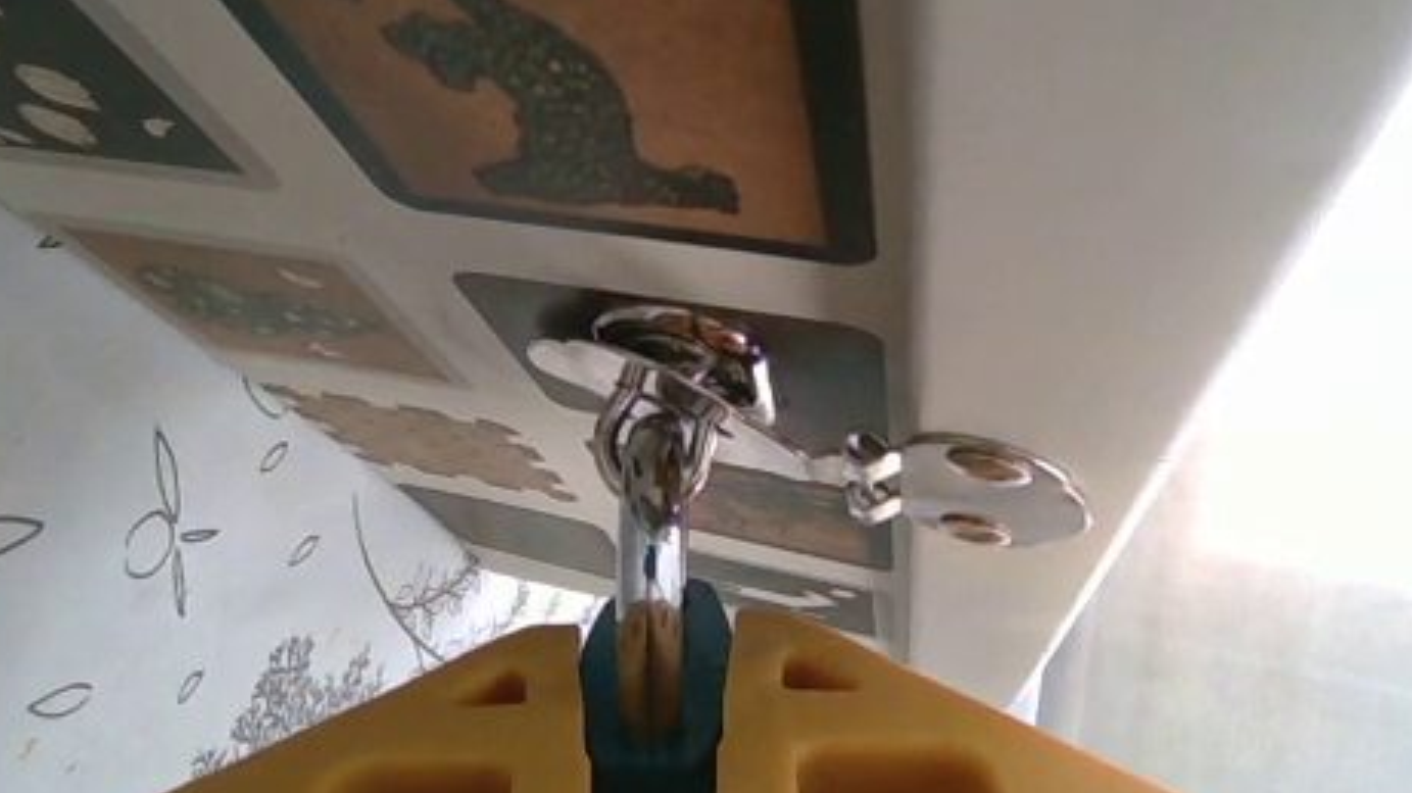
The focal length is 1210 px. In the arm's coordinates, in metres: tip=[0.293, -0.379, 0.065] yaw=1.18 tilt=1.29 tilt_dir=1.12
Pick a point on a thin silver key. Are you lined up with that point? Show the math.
Thin silver key: pixel (653, 558)
Where the gripper would land if lowered straight down: (95, 562)
Offset right in the image: about -0.004 m
Offset up in the image: about 0.017 m
Image right, in the arm's axes = (cos(yaw), sin(yaw)) = (cos(1.18), sin(1.18)) = (0.381, 0.925)
Image up, in the arm's axes = (-sin(yaw), cos(yaw)) = (-0.925, 0.381)
Move = offset right * image right + offset up * image up = -0.004 * (0.381, 0.925) + 0.017 * (-0.925, 0.381) = (-0.017, 0.003) m
Goal = tip + move = (0.293, -0.379) + (-0.017, 0.003) = (0.276, -0.376) m
Distance to move = sqrt((-0.017)^2 + 0.003^2) = 0.017 m
Lined up (within 0.02 m)? 0.017 < 0.02, so yes
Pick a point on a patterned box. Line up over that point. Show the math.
Patterned box: pixel (522, 84)
Where the gripper would land if lowered straight down: (95, 562)
Offset right in the image: about -0.010 m, ignoring height (the point only appears right of the landing spot because of the viewpoint)
Offset up in the image: about 0.054 m
Image right, in the arm's axes = (cos(yaw), sin(yaw)) = (cos(1.18), sin(1.18)) = (0.381, 0.925)
Image up, in the arm's axes = (-sin(yaw), cos(yaw)) = (-0.925, 0.381)
Move = offset right * image right + offset up * image up = -0.010 * (0.381, 0.925) + 0.054 * (-0.925, 0.381) = (-0.054, 0.011) m
Goal = tip + move = (0.293, -0.379) + (-0.054, 0.011) = (0.239, -0.368) m
Distance to move = sqrt((-0.054)^2 + 0.011^2) = 0.055 m
Already lined up (within 0.02 m)? 0.055 >= 0.02, so no
